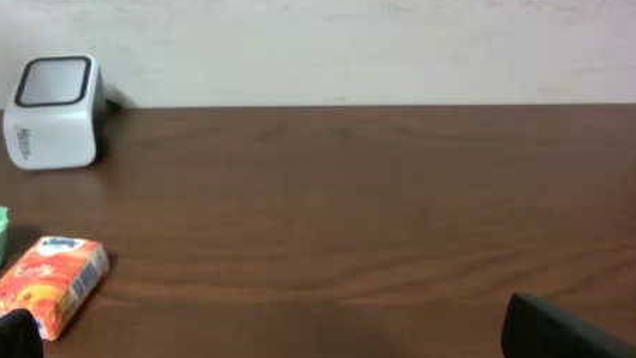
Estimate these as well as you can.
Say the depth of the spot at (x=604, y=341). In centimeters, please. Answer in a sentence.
The camera sees the spot at (x=604, y=341) at a depth of 7.8 centimetres.
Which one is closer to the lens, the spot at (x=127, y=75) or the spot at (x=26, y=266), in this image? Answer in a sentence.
Looking at the spot at (x=127, y=75) and the spot at (x=26, y=266), what sits nearer the lens is the spot at (x=26, y=266).
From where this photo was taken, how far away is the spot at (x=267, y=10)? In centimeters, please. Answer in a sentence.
The distance between the lens and the spot at (x=267, y=10) is 55.5 centimetres.
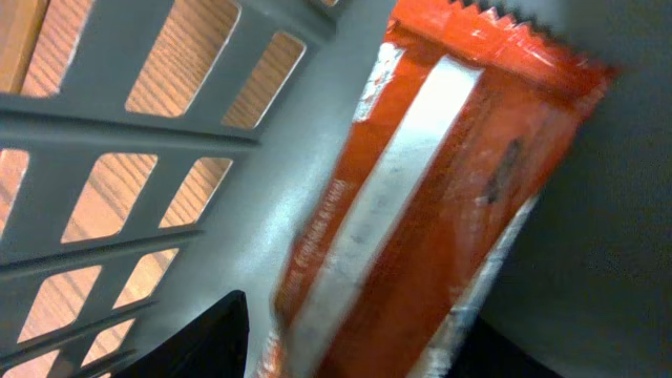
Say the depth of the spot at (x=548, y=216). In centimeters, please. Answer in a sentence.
The camera sees the spot at (x=548, y=216) at a depth of 8.4 centimetres.
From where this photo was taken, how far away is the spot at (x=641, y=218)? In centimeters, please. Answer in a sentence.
The distance between the lens and the spot at (x=641, y=218) is 7.7 centimetres.
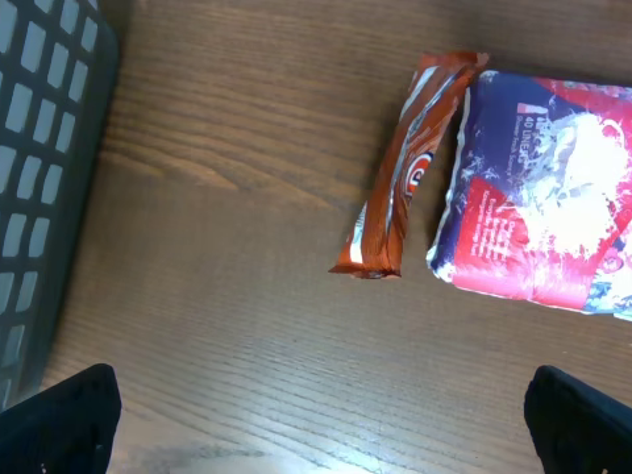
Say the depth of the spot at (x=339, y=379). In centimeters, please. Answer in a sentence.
The camera sees the spot at (x=339, y=379) at a depth of 30.5 centimetres.
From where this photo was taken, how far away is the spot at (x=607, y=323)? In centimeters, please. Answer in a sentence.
The distance between the lens and the spot at (x=607, y=323) is 28.4 centimetres.
